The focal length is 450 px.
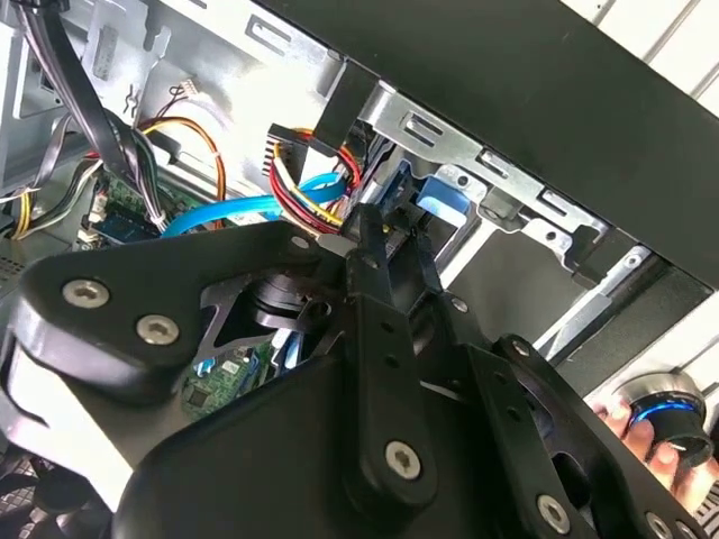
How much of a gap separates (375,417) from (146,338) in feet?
0.119

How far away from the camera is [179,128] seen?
290mm

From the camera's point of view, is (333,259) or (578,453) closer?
(578,453)

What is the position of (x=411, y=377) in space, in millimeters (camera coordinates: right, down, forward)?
(10, 20, 80)

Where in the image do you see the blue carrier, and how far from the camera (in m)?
(444, 197), 0.140 m

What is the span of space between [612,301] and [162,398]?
0.450 ft

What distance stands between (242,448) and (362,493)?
1.7 centimetres

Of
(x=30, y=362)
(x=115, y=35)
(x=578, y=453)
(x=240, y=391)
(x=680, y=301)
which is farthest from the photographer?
(x=240, y=391)

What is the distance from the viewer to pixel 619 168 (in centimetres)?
11.9

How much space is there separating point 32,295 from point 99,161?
0.263m

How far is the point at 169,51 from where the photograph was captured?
27.3 centimetres

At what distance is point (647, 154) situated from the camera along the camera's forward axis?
4.61 inches

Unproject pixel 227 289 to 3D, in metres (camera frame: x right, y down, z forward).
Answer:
(-0.026, 0.004, 0.089)

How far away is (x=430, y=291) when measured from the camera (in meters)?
0.128

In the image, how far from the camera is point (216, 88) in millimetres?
282

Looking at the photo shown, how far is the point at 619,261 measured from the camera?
5.50 inches

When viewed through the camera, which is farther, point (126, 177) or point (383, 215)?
point (126, 177)

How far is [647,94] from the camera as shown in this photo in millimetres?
110
